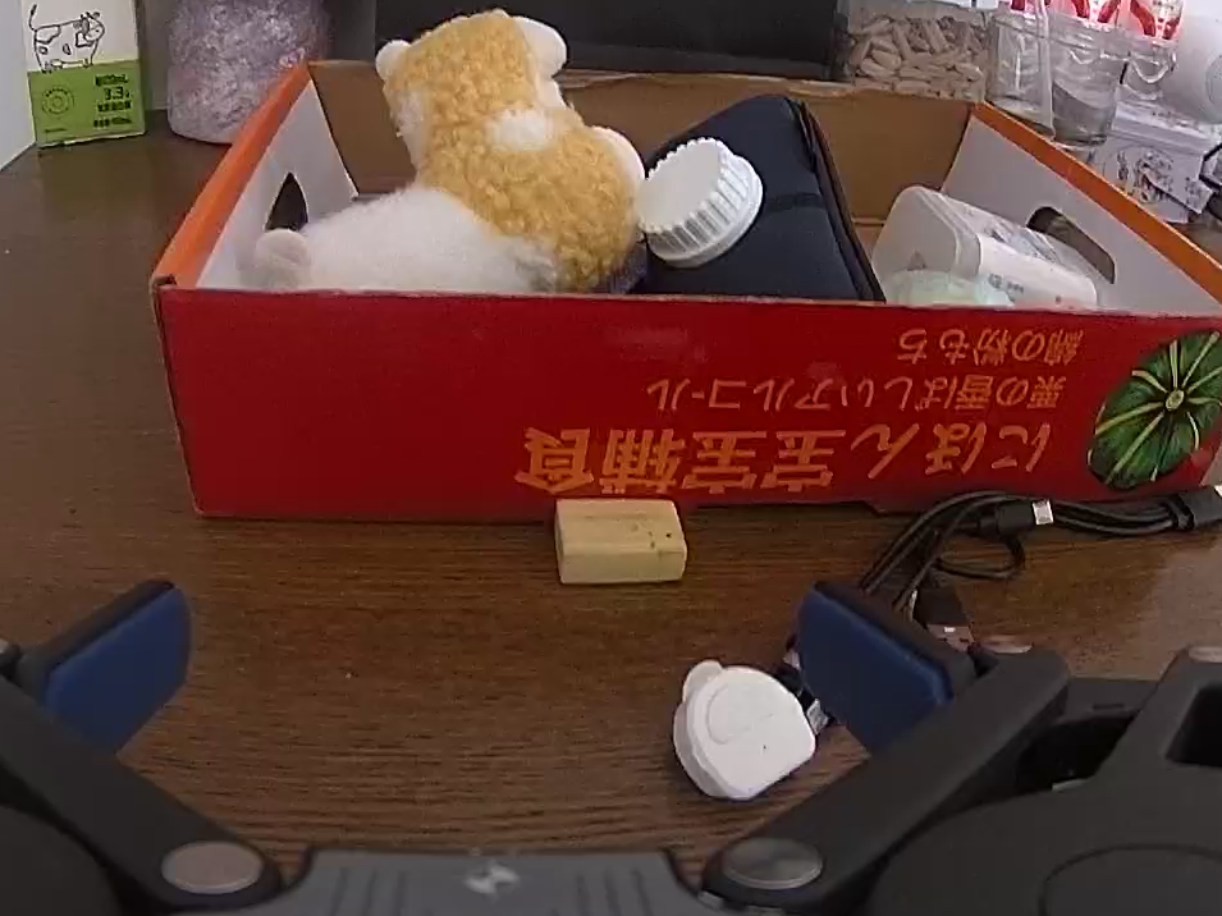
Find which of the orange-edged cardboard box and the white bottle cap at (698, 202) lies farther from the camera.

The white bottle cap

To pick up the white bottle cap at (698, 202), how wide is it across?

0.040 m

